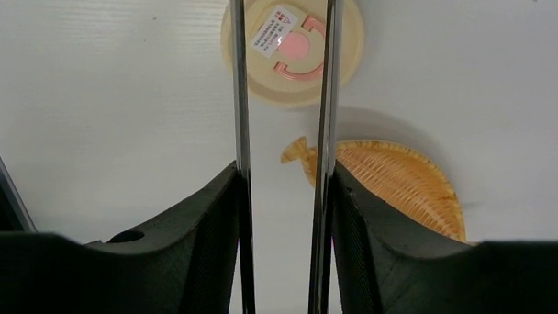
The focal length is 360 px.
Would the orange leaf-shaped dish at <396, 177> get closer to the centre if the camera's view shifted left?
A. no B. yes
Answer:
A
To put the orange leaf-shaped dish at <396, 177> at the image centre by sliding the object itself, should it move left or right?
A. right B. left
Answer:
B
